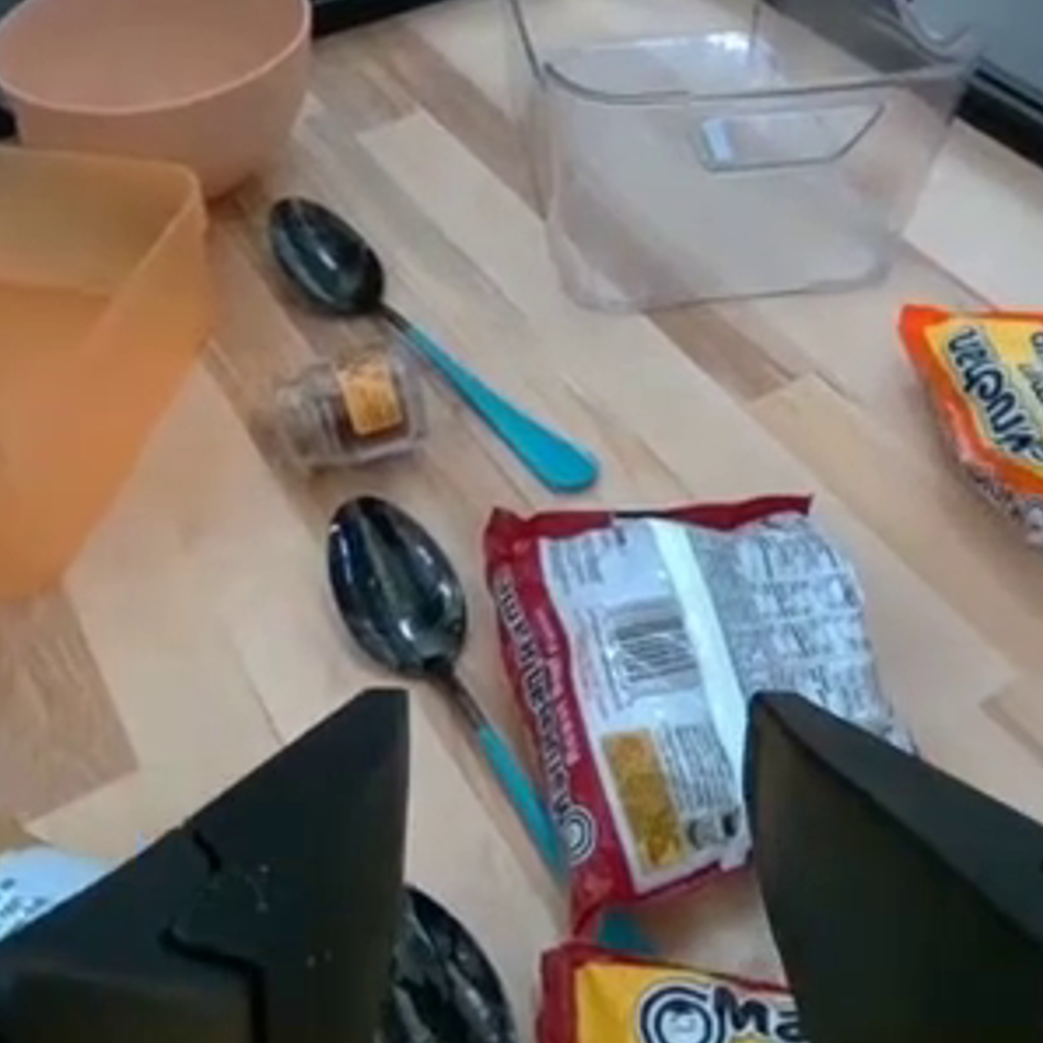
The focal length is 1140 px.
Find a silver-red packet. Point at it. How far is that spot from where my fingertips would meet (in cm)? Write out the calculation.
Where the fingertips would meet: pixel (581, 735), depth ~ 10.9 cm
Silver-red packet: pixel (666, 694), depth ~ 32.7 cm
Ahead = object depth - fingertip depth = 32.7 - 10.9 = 21.8 cm
Right of the fingertips ~ 4.5 cm
Down from the fingertips ~ 2.5 cm
Total distance = sqrt(ahead**2 + right**2 + down**2) = sqrt(21.8**2 + 4.5**2 + 2.5**2) = 22.4 cm
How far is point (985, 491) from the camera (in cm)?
41.8
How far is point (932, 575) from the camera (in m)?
0.40
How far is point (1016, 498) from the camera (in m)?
0.39
